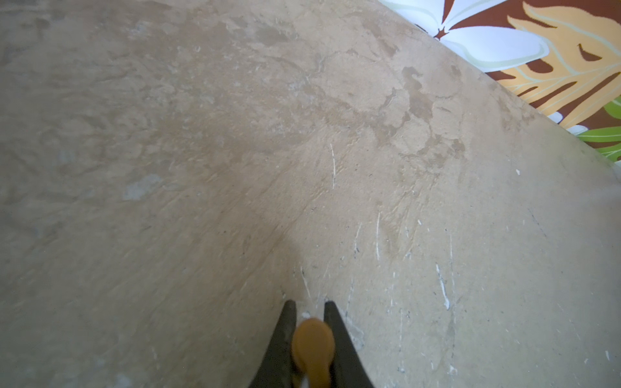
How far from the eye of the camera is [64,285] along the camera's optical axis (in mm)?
80

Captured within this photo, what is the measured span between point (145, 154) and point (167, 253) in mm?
44

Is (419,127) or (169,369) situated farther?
(419,127)

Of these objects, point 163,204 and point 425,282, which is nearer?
point 163,204

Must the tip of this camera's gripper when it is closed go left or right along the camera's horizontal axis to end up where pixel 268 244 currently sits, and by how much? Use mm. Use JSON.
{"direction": "left", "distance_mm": 20}

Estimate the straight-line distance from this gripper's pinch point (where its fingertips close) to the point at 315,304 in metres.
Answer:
0.02

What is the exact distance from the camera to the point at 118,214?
0.09 m

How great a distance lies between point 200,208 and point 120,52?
82mm

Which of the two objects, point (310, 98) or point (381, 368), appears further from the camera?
point (310, 98)

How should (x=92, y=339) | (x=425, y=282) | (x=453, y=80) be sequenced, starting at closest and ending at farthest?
(x=92, y=339) < (x=425, y=282) < (x=453, y=80)

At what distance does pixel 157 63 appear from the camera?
11.2 centimetres

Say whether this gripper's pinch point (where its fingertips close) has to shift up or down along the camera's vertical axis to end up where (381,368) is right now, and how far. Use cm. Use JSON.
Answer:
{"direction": "down", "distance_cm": 3.6}

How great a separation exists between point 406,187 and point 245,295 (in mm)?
121

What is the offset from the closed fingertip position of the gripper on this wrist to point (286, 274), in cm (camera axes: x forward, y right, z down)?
(1.5, -1.0, -1.2)

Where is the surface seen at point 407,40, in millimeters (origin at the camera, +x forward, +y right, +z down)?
(196, 89, -127)

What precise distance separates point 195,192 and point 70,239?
1.82 inches

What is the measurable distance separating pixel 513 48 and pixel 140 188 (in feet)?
1.21

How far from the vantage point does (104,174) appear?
93 millimetres

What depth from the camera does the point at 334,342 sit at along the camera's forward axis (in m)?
0.07

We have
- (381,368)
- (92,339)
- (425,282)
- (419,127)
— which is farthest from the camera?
(419,127)

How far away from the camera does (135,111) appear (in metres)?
0.10

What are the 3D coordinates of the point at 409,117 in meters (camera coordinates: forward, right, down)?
(0.172, 0.079, -0.054)

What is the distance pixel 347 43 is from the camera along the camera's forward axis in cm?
16.6

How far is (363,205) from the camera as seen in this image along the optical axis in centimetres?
13.6

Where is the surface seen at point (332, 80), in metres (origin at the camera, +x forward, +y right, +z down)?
(0.152, 0.016, -0.073)

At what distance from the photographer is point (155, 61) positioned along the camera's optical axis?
0.11 meters

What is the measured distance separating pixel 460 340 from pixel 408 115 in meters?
0.15
